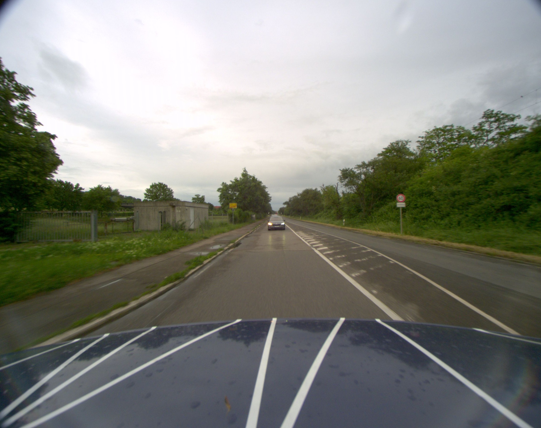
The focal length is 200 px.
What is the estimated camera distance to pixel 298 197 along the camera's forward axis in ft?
224

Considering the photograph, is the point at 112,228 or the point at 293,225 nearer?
the point at 112,228

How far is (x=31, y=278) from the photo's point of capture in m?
4.70

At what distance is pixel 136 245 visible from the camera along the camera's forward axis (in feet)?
32.2

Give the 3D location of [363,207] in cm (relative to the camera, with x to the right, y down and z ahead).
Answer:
(1175, -84, 2498)

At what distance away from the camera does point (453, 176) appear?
15800mm

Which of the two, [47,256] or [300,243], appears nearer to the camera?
[47,256]

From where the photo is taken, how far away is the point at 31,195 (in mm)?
11924

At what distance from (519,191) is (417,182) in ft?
24.7

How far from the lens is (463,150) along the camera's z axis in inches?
722

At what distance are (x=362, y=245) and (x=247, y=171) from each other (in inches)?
1205

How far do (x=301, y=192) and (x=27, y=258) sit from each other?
62243 millimetres

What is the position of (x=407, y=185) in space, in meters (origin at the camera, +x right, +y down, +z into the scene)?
(14.93, -3.12, 21.51)

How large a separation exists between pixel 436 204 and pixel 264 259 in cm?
1604

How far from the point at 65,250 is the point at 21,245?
757 centimetres

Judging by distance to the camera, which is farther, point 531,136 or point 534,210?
point 531,136

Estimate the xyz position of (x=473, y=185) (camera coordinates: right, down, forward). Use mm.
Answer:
(13339, -1886, 12919)

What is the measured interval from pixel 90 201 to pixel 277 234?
6985 centimetres

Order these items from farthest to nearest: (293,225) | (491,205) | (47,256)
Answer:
(293,225), (491,205), (47,256)

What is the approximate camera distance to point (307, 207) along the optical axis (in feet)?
215

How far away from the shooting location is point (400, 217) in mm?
18895

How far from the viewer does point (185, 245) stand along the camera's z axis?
1101 centimetres

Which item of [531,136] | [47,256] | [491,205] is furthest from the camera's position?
[531,136]
